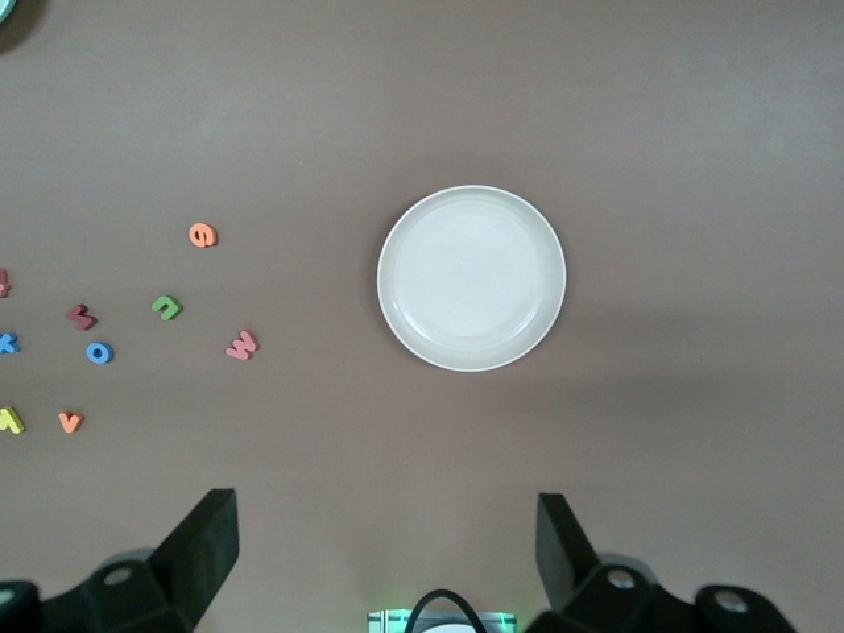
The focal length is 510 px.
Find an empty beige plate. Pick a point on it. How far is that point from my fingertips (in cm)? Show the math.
Where the fingertips would meet: pixel (391, 504), depth ≈ 16.4 cm
Empty beige plate: pixel (471, 277), depth ≈ 55.7 cm
Forward = object depth − fingertip depth = 55.7 − 16.4 = 39.3 cm
Right of the fingertips ≈ 6.1 cm
Down from the fingertips ≈ -10.4 cm
Distance = √(forward² + right² + down²) = √(39.3² + 6.1² + (-10.4)²) = 41.1 cm
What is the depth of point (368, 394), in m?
0.594
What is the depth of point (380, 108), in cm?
52.0
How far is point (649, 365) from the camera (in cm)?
58.2
